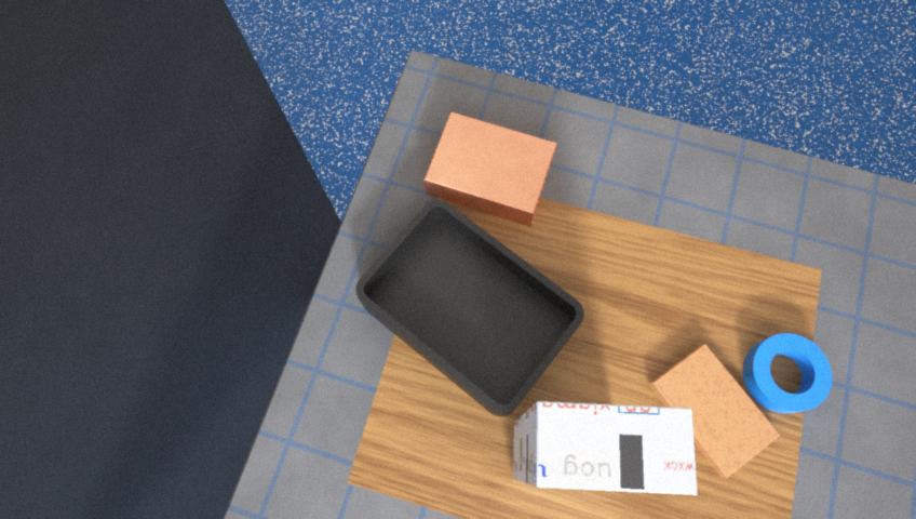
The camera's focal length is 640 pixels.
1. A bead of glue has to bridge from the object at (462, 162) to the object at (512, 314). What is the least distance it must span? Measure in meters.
0.014 m
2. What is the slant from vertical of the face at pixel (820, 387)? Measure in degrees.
90°
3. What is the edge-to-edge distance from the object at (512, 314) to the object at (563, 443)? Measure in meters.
0.007 m
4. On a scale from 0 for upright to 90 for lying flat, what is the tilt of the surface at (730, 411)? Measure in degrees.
90°
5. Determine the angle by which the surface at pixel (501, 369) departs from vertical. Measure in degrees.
90°
